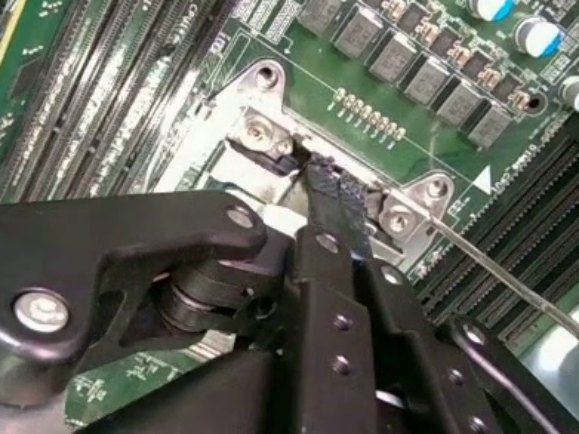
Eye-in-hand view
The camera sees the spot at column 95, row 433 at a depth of 6.1 cm.
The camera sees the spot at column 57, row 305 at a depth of 7.0 cm.
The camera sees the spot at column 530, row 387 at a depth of 11.0 cm.
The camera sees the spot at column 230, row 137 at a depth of 15.4 cm.
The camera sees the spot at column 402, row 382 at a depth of 9.5 cm.
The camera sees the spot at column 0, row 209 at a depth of 8.0 cm.
